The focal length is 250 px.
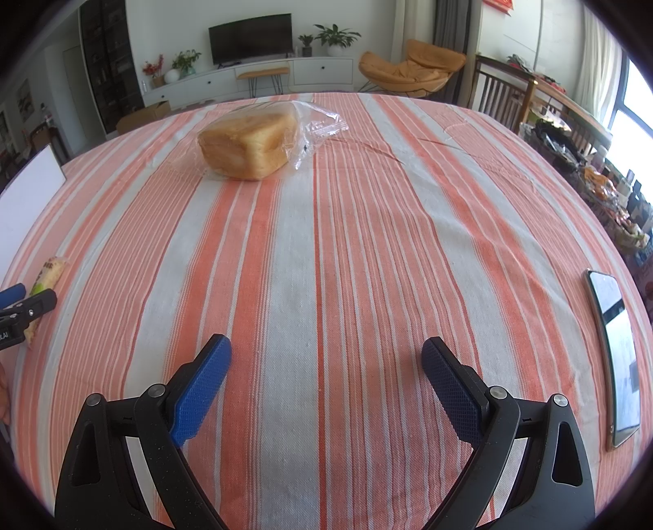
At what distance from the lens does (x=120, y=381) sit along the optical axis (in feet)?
0.317

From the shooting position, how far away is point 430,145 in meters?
0.248

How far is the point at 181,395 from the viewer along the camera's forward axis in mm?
65

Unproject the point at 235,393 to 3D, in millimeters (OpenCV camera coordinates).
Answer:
(-40, 56, 101)

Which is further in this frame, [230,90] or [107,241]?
[230,90]

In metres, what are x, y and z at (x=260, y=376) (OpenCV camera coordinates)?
(-0.029, 0.049, 0.106)

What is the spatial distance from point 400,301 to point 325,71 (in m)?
2.642

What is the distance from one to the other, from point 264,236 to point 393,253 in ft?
0.270

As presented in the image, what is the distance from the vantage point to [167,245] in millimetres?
157

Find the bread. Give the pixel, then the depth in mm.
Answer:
[249,145], 170 mm

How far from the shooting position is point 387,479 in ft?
0.248

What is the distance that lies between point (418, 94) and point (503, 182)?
5.366ft

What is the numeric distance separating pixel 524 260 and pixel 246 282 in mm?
195

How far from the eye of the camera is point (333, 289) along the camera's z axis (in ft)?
0.440

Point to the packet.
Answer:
(49, 271)

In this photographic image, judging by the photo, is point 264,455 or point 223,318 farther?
point 223,318

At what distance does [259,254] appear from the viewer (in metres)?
0.151

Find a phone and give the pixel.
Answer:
[616,351]

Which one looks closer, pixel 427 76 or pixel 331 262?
pixel 331 262

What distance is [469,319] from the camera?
120 mm
